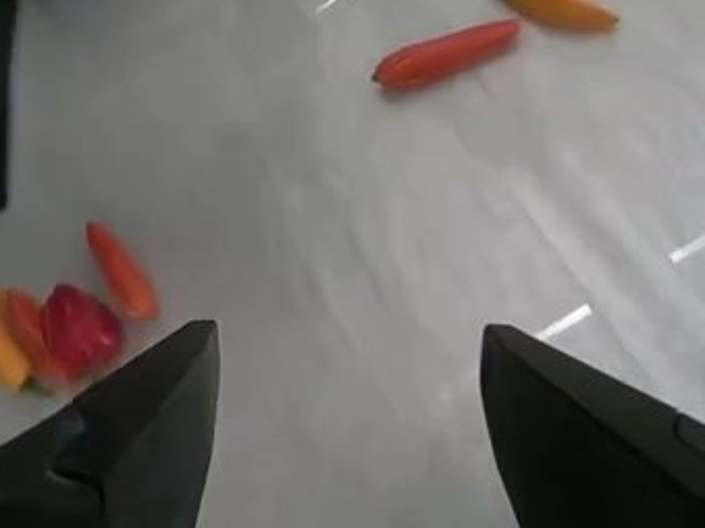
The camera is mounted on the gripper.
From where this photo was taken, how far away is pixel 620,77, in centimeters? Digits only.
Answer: 25.3
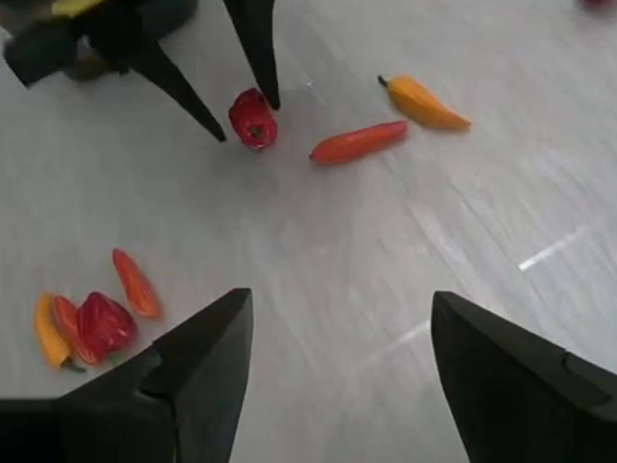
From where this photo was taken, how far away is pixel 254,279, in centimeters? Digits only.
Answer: 26.6
